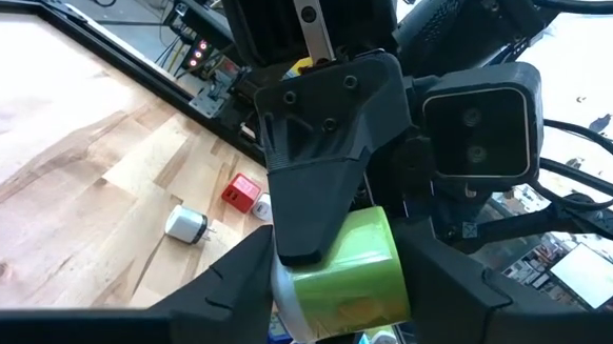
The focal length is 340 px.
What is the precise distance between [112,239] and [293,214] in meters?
0.278

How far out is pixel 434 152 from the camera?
6.34 inches

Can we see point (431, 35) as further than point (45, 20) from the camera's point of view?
No

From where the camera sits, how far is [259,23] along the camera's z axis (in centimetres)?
13.8

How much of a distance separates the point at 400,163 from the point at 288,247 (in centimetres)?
9.4

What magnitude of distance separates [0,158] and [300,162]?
1.069 ft

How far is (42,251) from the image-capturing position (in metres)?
0.254

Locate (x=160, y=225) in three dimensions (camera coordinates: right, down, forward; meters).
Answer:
(-0.156, 0.058, 0.364)

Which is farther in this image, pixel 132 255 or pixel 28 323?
pixel 132 255

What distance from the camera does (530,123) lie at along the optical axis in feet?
0.447

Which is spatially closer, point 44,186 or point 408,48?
point 408,48

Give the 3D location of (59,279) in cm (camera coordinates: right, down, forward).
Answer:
(-18.1, 7.9, 24.6)

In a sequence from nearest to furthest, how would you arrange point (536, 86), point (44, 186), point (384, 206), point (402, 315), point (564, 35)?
point (402, 315)
point (536, 86)
point (384, 206)
point (44, 186)
point (564, 35)

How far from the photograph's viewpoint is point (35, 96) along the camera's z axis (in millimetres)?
401

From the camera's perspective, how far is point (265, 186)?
64.6cm

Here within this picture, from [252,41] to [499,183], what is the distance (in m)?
0.125

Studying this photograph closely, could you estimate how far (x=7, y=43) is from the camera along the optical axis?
451 mm

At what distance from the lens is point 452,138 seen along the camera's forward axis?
0.510ft

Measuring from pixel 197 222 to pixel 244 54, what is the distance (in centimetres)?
25.9

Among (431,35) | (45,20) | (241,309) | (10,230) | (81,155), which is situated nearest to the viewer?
(241,309)

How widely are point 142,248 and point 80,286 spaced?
72mm

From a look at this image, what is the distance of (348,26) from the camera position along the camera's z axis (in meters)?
0.136

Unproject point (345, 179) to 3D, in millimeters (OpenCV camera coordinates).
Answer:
(12, 2, 102)
